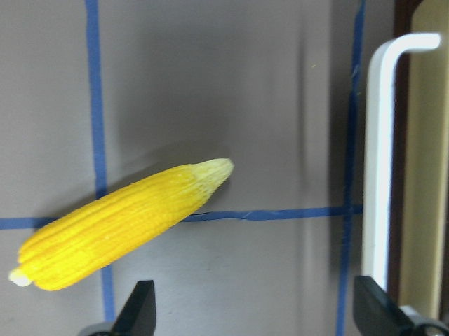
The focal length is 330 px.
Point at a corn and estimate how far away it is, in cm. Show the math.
Pixel: (78, 244)
Edges: (106, 195), (136, 248)
Size in pixels = sqrt((136 - 106)^2 + (248 - 195)^2) = 61 px
Actual size: about 4.9 cm
Distance from the camera = focal length * actual size / size in pixels = 330 * 4.9 / 61 = 26.5 cm
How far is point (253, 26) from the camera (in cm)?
29.9
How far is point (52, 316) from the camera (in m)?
0.32
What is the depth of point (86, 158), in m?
0.29
